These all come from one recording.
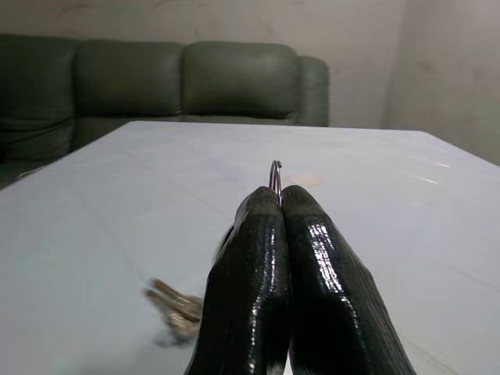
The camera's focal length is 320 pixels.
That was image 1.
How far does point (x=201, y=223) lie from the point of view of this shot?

32.5 centimeters

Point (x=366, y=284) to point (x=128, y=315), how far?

18.7 centimeters

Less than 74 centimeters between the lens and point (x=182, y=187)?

yes

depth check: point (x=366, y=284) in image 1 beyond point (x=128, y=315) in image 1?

no

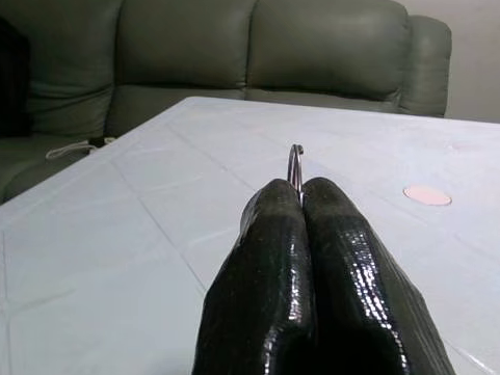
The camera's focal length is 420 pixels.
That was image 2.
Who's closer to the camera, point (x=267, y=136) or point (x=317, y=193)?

point (x=317, y=193)

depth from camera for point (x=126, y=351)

22.1 centimeters

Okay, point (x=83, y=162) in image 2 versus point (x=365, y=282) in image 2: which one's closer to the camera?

point (x=365, y=282) in image 2

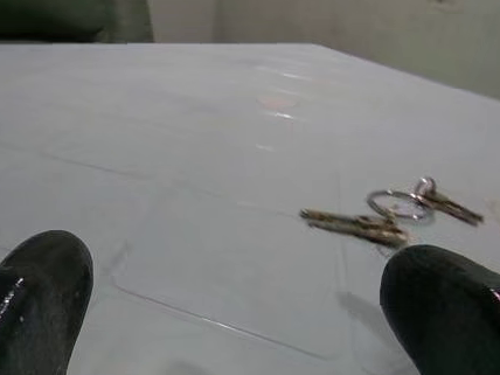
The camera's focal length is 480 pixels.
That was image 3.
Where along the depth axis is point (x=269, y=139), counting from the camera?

42.7 centimeters

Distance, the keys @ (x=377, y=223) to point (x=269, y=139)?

16.6 centimeters

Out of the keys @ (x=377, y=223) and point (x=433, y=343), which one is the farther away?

the keys @ (x=377, y=223)

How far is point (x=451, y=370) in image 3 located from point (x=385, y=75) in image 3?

74.9 centimeters

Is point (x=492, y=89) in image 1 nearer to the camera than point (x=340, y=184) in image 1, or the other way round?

point (x=340, y=184) in image 1

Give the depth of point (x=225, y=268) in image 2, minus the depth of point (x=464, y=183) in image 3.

-30.6 centimeters

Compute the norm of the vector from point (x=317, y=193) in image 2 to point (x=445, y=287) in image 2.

24.5 centimeters

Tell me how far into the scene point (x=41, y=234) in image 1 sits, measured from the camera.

29.4 centimeters

